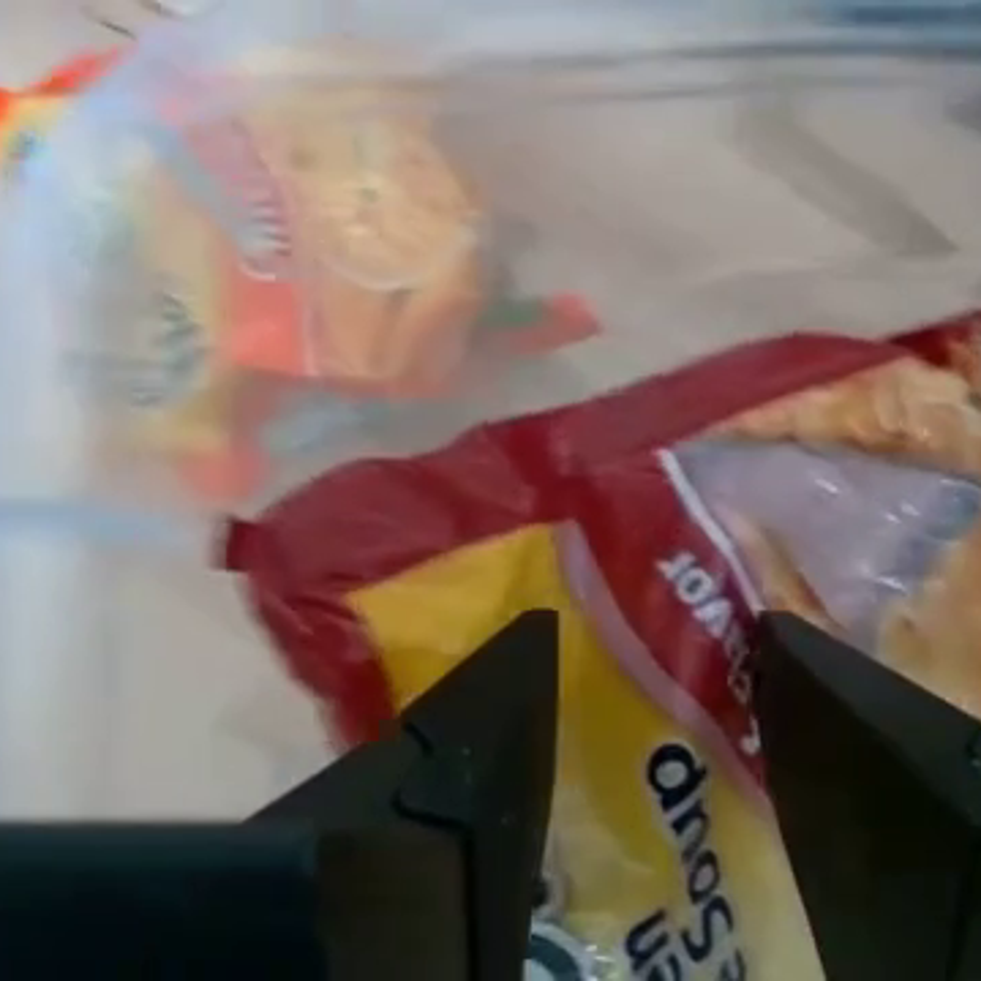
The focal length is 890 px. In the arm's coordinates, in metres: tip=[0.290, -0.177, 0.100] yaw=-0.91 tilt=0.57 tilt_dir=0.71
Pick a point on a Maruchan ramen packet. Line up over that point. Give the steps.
Maruchan ramen packet: at (797, 478)
Where the gripper would land: (659, 646)
Error right in the image ≈ 0.019 m
Error up in the image ≈ 0.021 m
Image right, in the arm's axes = (cos(yaw), sin(yaw)) = (cos(-0.91), sin(-0.91)) = (0.614, -0.790)
Image up, in the arm's axes = (-sin(yaw), cos(yaw)) = (0.790, 0.614)
Move = error right × image right + error up × image up = 0.019 × (0.614, -0.790) + 0.021 × (0.790, 0.614) = (0.028, -0.002) m
Goal = tip + move = (0.290, -0.177) + (0.028, -0.002) = (0.318, -0.179) m
Distance to move = √(0.028² + (-0.002)²) = 0.028 m
Lined up before moving (within 0.02 m)? 0.028 ≥ 0.02, so no
